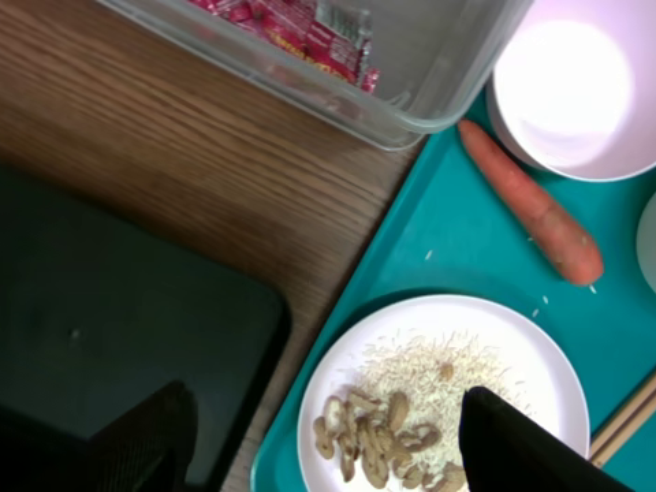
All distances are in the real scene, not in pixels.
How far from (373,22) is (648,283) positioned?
0.826ft

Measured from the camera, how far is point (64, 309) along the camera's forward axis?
0.960ft

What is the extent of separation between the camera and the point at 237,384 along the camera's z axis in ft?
0.972

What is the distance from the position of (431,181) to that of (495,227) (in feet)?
0.172

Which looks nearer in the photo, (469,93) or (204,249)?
(469,93)

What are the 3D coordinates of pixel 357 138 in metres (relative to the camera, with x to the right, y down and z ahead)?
(0.019, -0.071, 0.293)

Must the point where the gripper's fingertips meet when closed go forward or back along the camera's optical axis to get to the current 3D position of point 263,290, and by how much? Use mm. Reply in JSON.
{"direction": "forward", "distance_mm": 199}

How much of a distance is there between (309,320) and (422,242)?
92 mm

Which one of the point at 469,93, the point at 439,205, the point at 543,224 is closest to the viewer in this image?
the point at 469,93

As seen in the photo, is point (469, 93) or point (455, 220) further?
point (455, 220)

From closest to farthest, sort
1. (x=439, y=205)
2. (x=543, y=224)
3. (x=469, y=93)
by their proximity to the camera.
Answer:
(x=469, y=93)
(x=543, y=224)
(x=439, y=205)

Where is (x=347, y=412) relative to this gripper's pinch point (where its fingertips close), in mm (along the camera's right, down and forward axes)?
(13, 74, 192)

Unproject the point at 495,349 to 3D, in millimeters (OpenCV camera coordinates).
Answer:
(110, 68, 290)

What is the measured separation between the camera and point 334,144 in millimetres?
293

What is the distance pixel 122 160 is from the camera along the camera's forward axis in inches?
11.55

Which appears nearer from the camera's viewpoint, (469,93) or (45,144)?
(469,93)

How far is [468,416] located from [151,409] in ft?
0.204

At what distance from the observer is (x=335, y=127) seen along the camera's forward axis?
11.52 inches

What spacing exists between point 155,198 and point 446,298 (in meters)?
0.201

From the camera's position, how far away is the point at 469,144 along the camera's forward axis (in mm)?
279

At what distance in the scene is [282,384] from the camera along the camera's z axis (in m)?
0.300

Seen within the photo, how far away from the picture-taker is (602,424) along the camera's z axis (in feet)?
0.988

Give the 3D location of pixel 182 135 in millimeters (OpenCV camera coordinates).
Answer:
(-96, -72, 293)

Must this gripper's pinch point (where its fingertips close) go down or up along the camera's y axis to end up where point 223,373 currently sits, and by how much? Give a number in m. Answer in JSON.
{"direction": "down", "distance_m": 0.051}

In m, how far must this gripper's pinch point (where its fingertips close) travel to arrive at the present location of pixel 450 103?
0.153

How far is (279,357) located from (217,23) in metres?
0.201

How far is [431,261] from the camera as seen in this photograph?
0.294 meters
